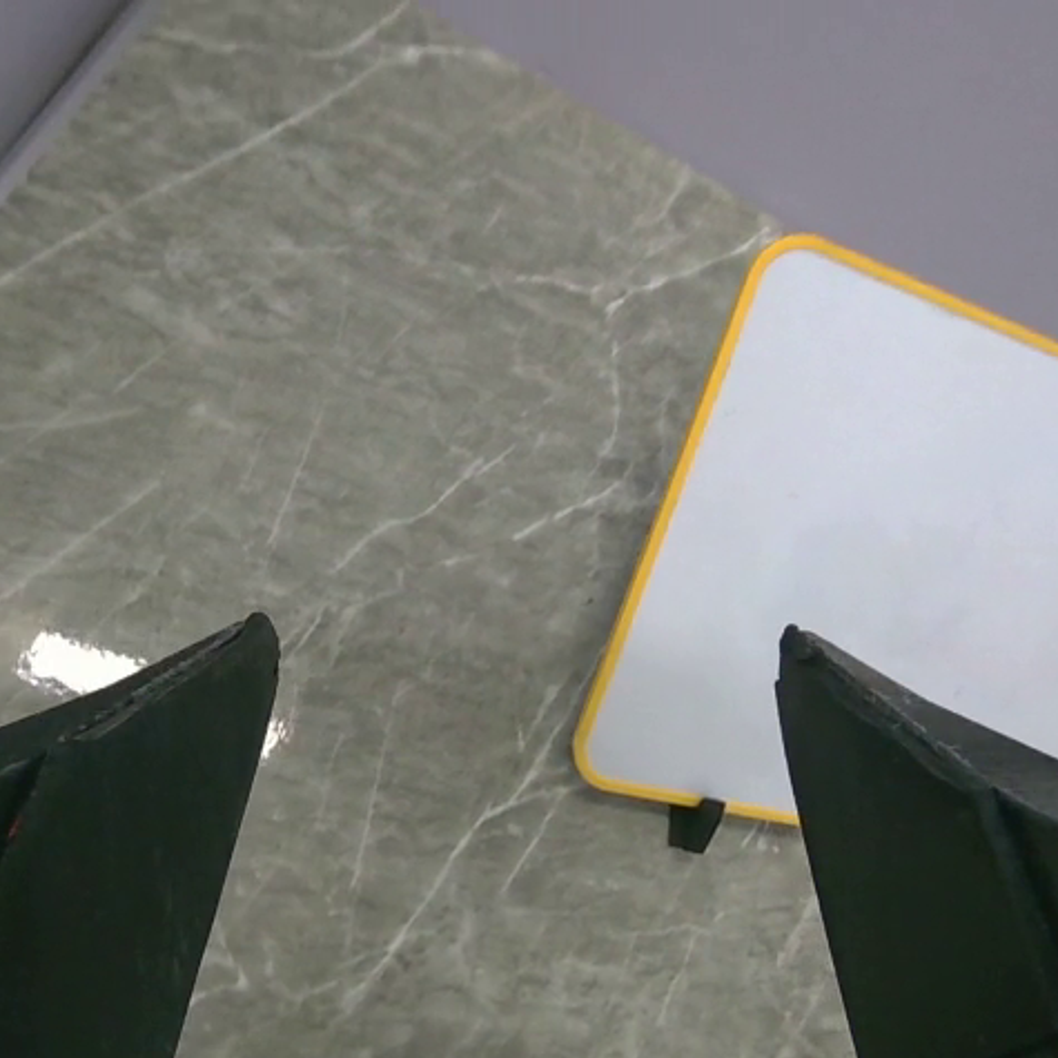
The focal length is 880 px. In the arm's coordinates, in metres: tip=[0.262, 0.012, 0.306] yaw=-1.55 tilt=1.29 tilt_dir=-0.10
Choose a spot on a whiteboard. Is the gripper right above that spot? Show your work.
Whiteboard: at (921, 484)
Where the gripper would land: (289, 797)
Error right in the image ≈ 0.264 m
Error up in the image ≈ 0.151 m
Image right, in the arm's axes = (cos(yaw), sin(yaw)) = (cos(-1.55), sin(-1.55)) = (0.021, -1.000)
Image up, in the arm's axes = (-sin(yaw), cos(yaw)) = (1.000, 0.021)
Move = error right · image right + error up · image up = 0.264 · (0.021, -1.000) + 0.151 · (1.000, 0.021) = (0.157, -0.261) m
New position = tip + move = (0.262, 0.012) + (0.157, -0.261) = (0.419, -0.249) m
Distance to move = √(0.157² + (-0.261)²) = 0.305 m
Lined up (within 0.02 m)? 0.305 ≥ 0.02, so no
